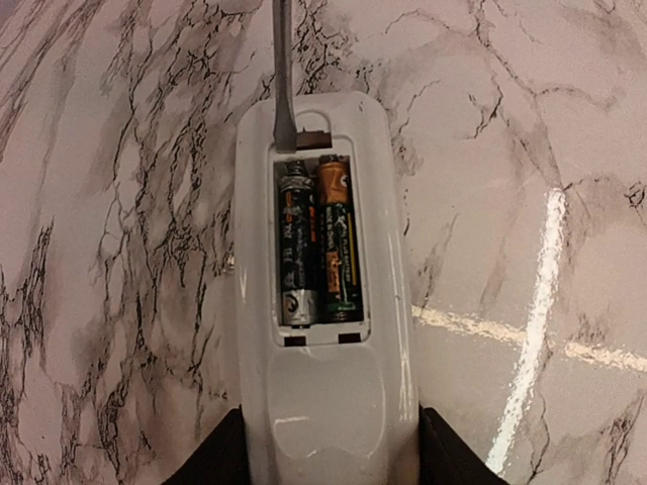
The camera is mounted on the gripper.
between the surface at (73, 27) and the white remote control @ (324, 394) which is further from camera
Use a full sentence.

Looking at the surface at (73, 27) and the white remote control @ (324, 394), the one further back is the surface at (73, 27).

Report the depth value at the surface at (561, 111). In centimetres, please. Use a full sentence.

Along the camera's viewing axis, the surface at (561, 111) is 10.7 centimetres out.

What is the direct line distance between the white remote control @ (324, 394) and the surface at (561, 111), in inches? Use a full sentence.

The straight-line distance between the white remote control @ (324, 394) and the surface at (561, 111) is 5.3 inches.

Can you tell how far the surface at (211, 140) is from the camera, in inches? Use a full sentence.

In camera coordinates, the surface at (211, 140) has a depth of 4.9 inches.

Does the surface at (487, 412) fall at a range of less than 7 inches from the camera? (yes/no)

Yes.

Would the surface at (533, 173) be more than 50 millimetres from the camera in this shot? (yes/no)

Yes.

